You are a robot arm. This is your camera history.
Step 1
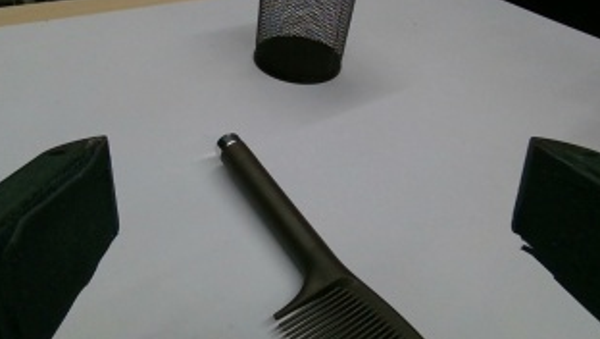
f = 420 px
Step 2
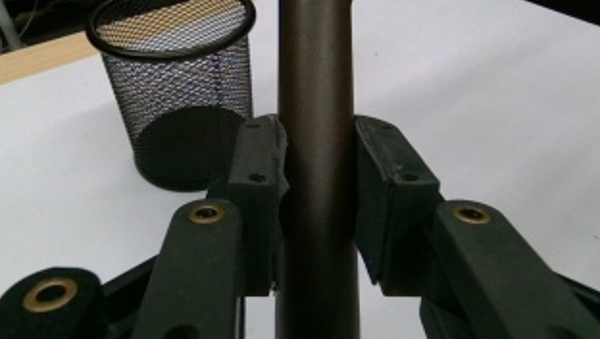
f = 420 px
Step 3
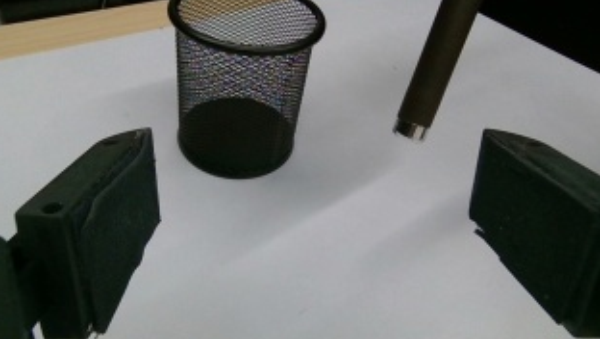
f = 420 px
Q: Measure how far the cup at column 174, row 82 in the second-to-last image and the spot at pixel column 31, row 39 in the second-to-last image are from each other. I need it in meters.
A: 1.797 m
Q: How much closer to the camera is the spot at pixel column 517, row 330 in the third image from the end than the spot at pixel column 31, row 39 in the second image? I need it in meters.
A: 1.389 m
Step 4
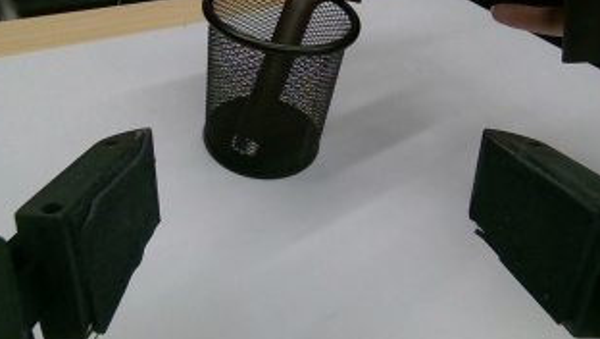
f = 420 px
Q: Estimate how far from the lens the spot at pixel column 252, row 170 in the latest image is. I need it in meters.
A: 0.267 m
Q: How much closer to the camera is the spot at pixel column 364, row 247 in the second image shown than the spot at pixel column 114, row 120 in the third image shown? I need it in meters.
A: 0.205 m
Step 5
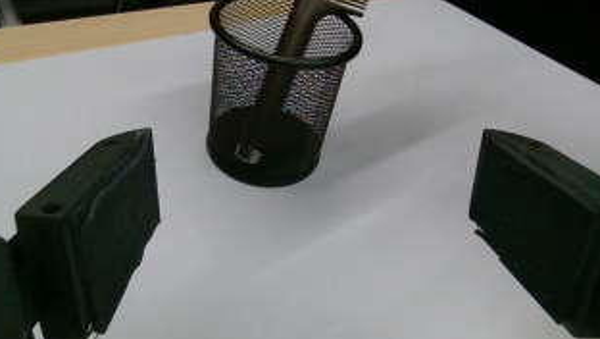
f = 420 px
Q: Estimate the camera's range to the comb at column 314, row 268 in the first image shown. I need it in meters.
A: 0.209 m
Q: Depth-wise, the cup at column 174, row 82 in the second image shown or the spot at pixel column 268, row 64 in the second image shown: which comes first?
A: the cup at column 174, row 82 in the second image shown
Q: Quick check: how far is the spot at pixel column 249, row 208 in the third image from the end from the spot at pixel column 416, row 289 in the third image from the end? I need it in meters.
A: 0.107 m
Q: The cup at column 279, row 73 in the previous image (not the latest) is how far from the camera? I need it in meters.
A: 0.215 m
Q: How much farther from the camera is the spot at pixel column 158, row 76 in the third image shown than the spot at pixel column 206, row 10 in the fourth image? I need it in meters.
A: 0.124 m
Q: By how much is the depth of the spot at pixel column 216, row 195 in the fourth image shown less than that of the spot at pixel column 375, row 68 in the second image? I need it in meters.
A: 0.110 m
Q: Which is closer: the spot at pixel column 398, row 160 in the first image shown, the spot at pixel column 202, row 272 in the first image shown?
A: the spot at pixel column 202, row 272 in the first image shown
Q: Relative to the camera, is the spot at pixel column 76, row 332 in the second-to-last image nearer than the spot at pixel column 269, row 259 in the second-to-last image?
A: yes
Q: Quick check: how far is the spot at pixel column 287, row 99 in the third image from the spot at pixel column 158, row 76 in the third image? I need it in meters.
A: 0.151 m
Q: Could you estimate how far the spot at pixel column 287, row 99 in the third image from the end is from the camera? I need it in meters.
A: 0.243 m
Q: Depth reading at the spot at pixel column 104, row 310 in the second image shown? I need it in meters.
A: 0.064 m
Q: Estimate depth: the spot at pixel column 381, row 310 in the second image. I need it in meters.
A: 0.208 m
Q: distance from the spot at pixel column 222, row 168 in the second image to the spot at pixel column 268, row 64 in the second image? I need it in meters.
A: 0.143 m
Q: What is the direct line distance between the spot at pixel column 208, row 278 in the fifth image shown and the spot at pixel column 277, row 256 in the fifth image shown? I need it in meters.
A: 0.041 m
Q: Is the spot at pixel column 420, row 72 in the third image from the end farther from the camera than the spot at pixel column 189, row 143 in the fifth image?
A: no
